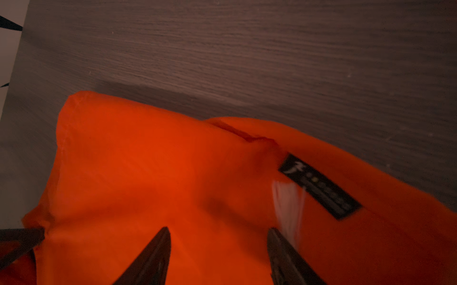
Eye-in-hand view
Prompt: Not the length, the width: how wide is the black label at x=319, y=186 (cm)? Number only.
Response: 1.3

